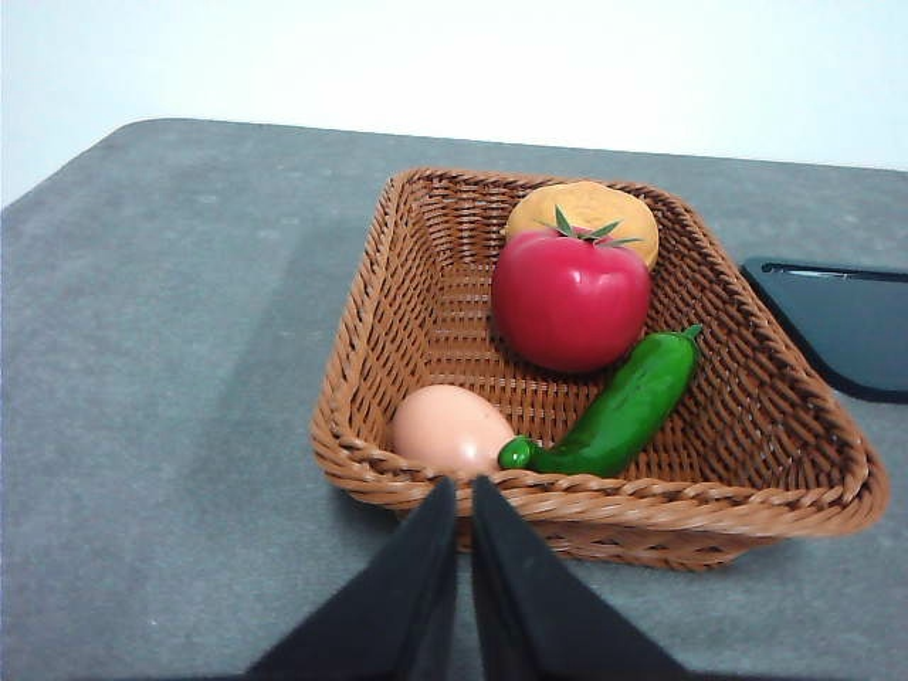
With left and right reversed by mistake, which of the pale egg seen at (446,429) or the green pepper seen at (626,414) would be picked as 'the one on the right'? Answer in JSON.
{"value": "the pale egg"}

If this photo were mirrored horizontally, on which side of the gripper would the green pepper seen at (626,414) appear, right or left? Answer in JSON.
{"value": "left"}

Which way should the basket seen at (758,461) slide to reach the nearer side edge of the photo, right or left? Answer in JSON.
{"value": "right"}

